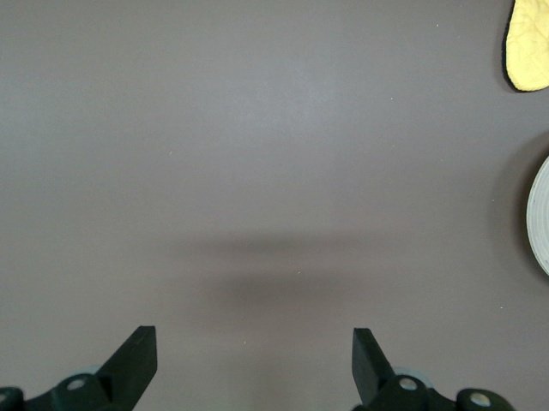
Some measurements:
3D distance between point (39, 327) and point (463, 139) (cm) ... 81.5
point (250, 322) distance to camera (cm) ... 59.1
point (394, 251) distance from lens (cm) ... 56.8
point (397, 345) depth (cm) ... 59.3
